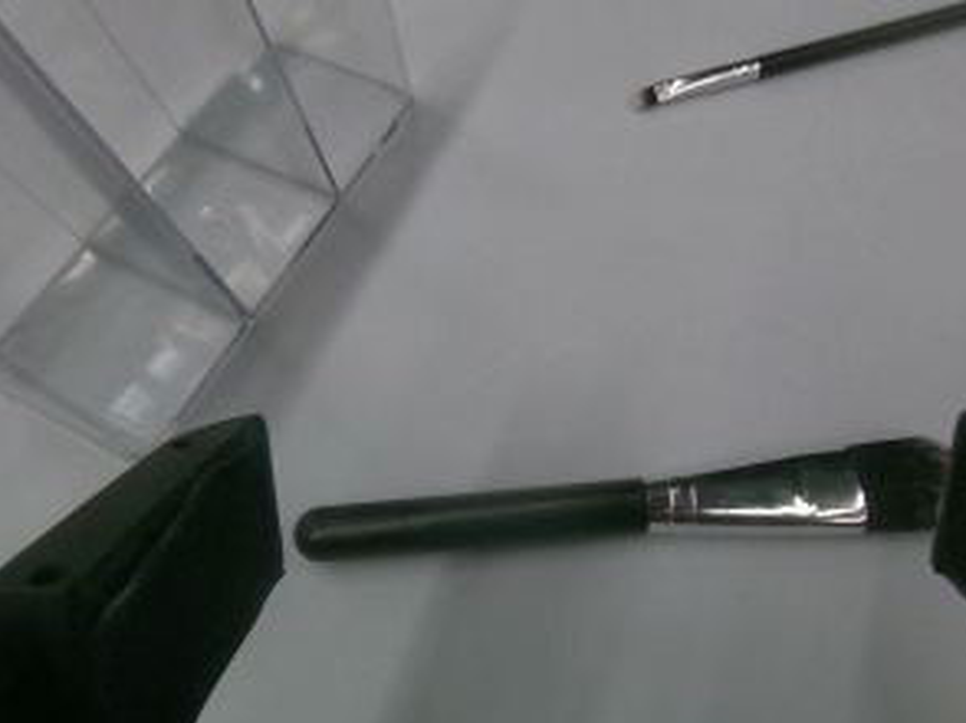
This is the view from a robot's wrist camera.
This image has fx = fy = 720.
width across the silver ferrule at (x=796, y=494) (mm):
13
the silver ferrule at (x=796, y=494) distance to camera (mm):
150
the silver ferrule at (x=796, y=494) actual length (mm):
45
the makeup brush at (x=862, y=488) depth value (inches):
6
